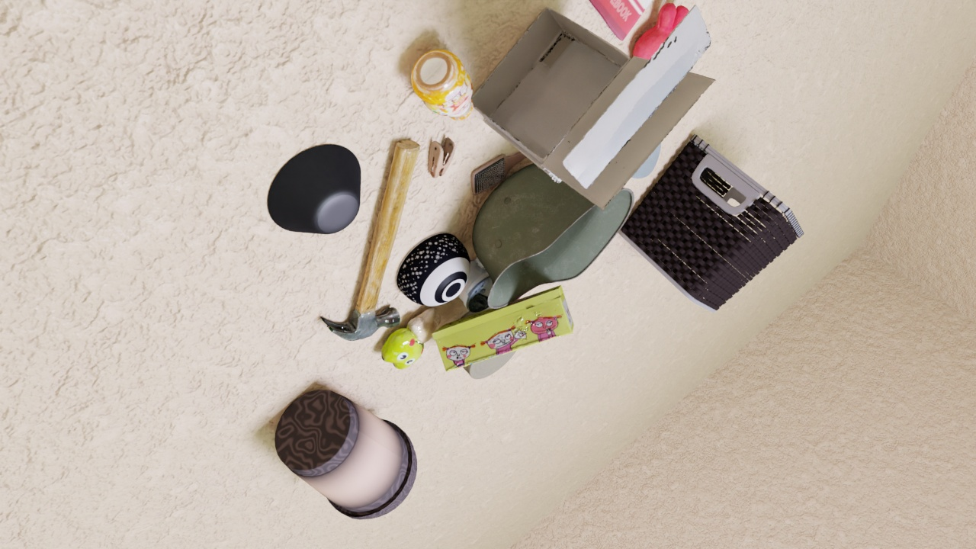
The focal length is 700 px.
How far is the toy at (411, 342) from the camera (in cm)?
116.0
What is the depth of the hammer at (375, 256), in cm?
96.4
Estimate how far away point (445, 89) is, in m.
0.793
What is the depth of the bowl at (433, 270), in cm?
107.1
